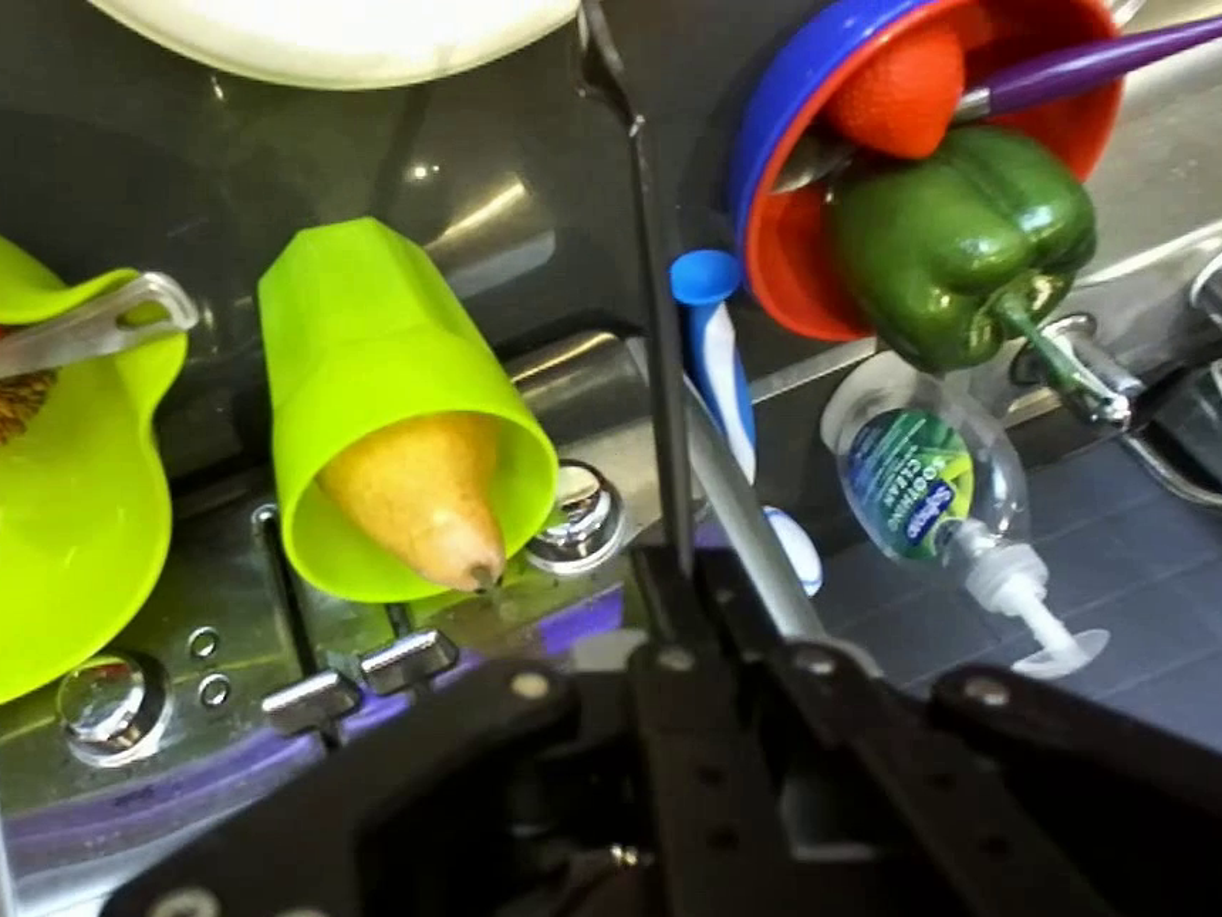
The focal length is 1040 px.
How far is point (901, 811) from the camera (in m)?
0.09
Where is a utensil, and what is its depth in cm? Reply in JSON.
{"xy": [1086, 66], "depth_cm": 33.6}
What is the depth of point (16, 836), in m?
0.34
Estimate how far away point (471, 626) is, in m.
0.34
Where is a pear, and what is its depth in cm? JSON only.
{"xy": [404, 481], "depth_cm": 29.2}
